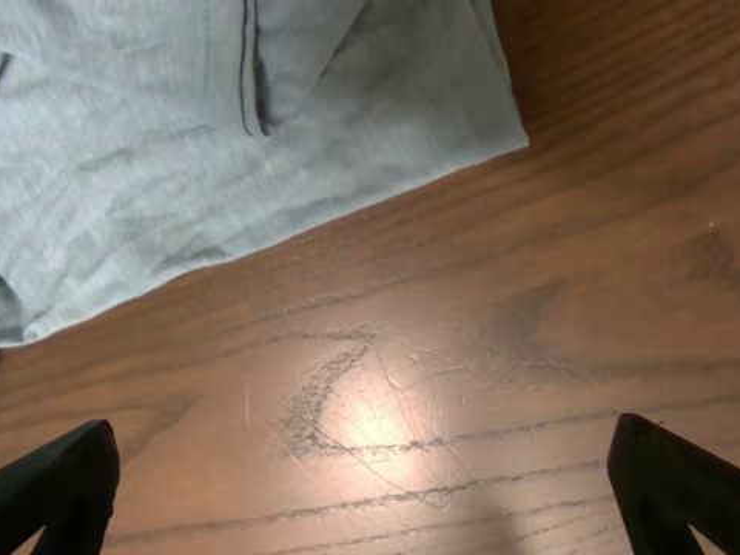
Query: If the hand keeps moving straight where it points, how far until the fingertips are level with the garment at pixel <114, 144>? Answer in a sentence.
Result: In the pointing direction, the distance still to close between the jaws and the garment at pixel <114, 144> is 13.3 cm.
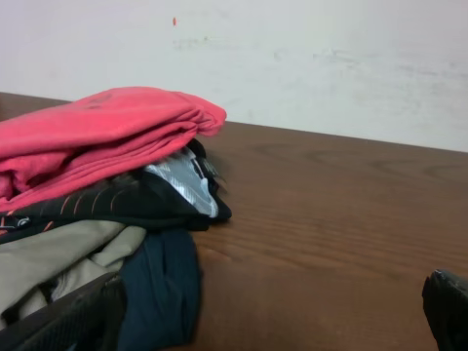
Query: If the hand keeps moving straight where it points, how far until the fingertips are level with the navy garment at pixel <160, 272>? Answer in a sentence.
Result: In the pointing direction, the distance still to close between the jaws and the navy garment at pixel <160, 272> is 11.8 cm.
